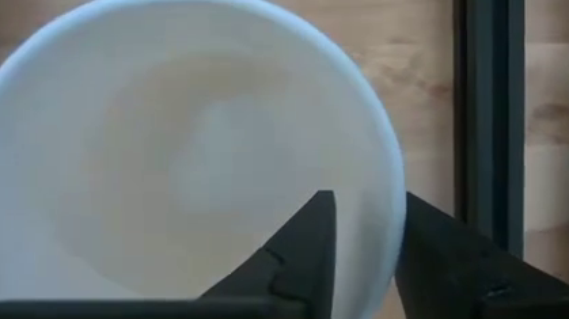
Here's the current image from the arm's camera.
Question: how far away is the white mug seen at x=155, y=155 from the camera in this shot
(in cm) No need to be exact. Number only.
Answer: 13

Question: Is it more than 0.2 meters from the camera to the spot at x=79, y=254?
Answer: no

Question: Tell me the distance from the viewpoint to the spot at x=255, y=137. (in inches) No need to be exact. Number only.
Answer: 5

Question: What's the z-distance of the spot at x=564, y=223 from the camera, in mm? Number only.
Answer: 176

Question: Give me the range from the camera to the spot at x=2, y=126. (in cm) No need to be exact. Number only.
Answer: 10

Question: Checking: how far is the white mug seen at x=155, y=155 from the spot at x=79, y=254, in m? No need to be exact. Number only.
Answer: 0.03

